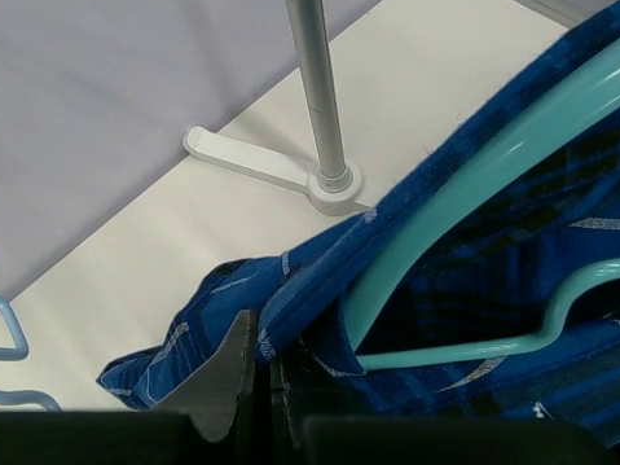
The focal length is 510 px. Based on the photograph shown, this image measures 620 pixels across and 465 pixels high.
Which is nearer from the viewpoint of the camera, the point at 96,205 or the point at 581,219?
the point at 581,219

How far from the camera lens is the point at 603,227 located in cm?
12.9

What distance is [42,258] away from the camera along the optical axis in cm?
54.2

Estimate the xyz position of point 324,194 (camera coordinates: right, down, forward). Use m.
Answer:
(0.013, -0.037, 0.514)

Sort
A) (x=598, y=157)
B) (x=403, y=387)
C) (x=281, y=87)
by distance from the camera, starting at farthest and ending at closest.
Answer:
(x=281, y=87), (x=403, y=387), (x=598, y=157)

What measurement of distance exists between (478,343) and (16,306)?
547 millimetres

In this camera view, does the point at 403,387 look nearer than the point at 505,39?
Yes

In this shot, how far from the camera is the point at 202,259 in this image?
0.529 meters

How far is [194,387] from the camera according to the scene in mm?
87

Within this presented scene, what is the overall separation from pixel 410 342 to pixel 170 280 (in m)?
0.418

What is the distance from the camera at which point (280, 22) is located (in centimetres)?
57.4

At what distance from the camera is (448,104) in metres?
0.574

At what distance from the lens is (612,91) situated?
3.54 inches

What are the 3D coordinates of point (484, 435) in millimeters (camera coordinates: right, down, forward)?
(12, 14, 34)

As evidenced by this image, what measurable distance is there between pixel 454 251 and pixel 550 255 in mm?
25

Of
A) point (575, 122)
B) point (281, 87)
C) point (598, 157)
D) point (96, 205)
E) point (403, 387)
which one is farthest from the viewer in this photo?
point (281, 87)

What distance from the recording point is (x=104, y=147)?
0.509m

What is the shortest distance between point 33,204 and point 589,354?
0.500 meters

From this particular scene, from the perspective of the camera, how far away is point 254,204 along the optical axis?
550mm

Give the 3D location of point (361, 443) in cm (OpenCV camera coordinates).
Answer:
(0.4, 1.7, 3.9)

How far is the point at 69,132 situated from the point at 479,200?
464 mm

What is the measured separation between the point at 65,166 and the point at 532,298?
1.550 feet

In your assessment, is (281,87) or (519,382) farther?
(281,87)
